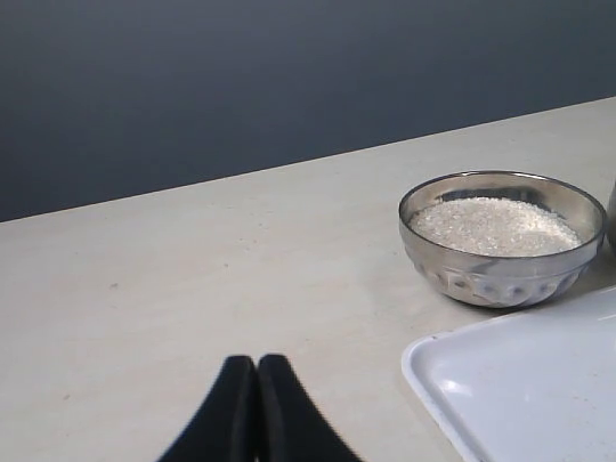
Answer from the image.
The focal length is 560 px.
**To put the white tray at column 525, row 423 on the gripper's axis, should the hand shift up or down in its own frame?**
down

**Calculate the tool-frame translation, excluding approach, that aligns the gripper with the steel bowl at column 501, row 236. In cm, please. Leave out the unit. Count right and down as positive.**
(20.4, 8.1)

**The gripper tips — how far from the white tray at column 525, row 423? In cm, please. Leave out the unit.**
28.0

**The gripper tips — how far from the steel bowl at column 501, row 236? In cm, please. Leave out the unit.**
39.9

